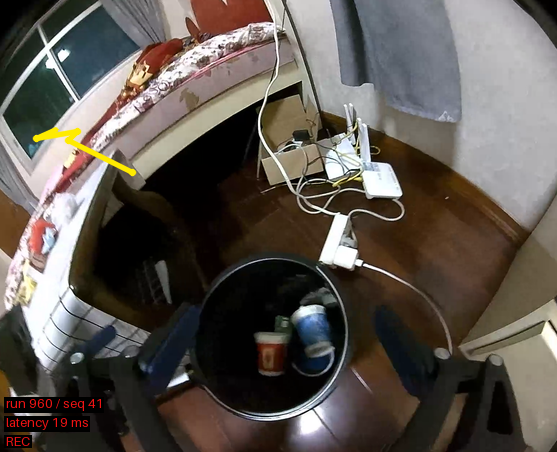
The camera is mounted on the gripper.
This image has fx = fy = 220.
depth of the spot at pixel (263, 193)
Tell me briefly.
Estimated at 31.7 inches.
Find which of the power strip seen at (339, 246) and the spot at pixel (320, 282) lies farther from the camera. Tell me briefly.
It's the power strip seen at (339, 246).
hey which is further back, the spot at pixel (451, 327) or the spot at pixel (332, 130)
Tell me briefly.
The spot at pixel (332, 130), it's more distant.
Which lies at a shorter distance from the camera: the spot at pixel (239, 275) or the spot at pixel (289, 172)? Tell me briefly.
The spot at pixel (239, 275) sits closer.
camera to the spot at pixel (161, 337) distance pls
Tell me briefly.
Estimated at 2.9 inches.
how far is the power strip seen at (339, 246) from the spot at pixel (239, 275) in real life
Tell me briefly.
I get 10.2 inches.
